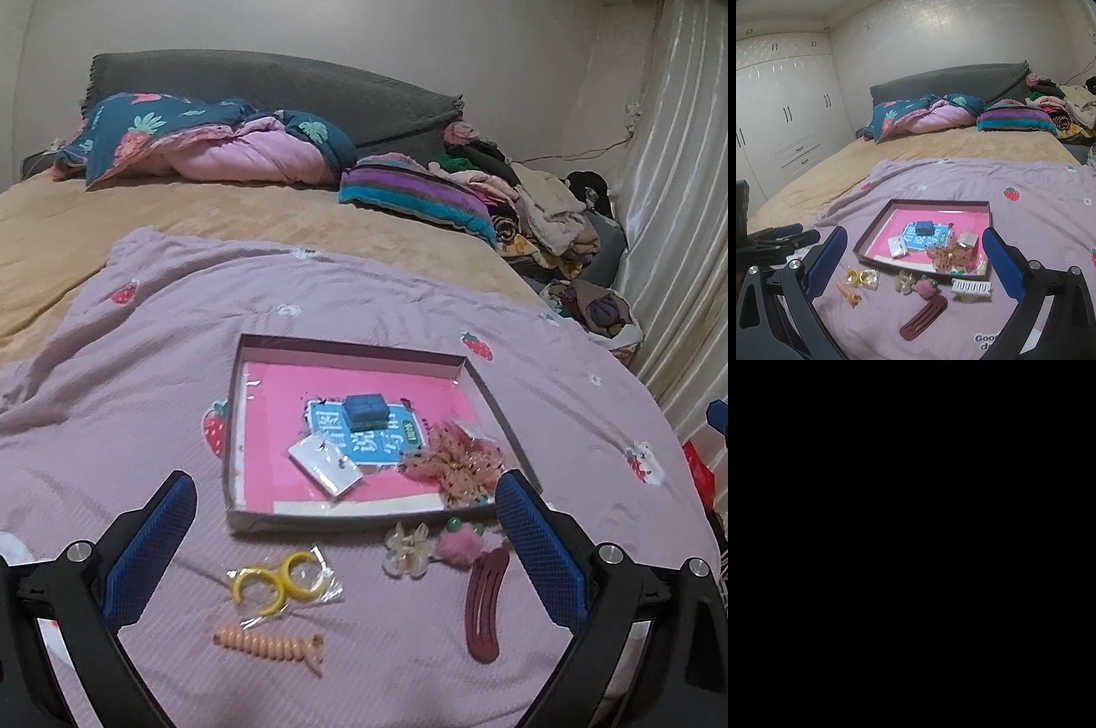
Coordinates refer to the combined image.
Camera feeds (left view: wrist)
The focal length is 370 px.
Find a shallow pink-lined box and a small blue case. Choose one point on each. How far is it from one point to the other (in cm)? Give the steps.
Shallow pink-lined box: pixel (350, 347), depth ≈ 45.3 cm
Small blue case: pixel (367, 410), depth ≈ 37.8 cm
Offset across the image ≈ 7.2 cm
Depth offset = 45.3 − 37.8 = 7.5 cm
Distance = √(offset across the image² + depth offset²) = √(7.2² + 7.5²) = 10.4 cm
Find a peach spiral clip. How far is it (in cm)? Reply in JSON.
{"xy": [272, 647], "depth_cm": 20.1}
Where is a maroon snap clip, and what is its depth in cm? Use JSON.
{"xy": [485, 605], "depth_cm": 25.6}
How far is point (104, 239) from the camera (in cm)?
63.1
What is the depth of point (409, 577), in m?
0.270
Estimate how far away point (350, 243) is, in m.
0.851
